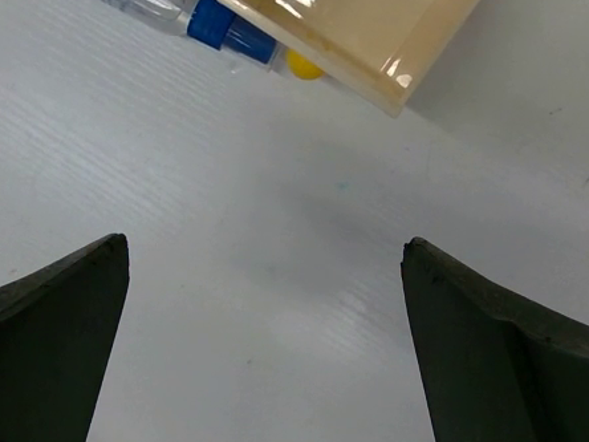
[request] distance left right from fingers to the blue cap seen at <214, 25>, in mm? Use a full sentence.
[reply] The off-center distance of the blue cap seen at <214, 25> from the gripper centerline is 25 millimeters to the left.
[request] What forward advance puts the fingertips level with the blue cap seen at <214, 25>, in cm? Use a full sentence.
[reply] The blue cap seen at <214, 25> lies ahead of the gripper tips, along the gripper axis, by 11.2 centimeters.
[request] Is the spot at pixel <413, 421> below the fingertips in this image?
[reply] Yes.
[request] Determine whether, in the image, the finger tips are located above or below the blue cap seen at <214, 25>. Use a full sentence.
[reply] In the image, the finger tips are below the blue cap seen at <214, 25>.
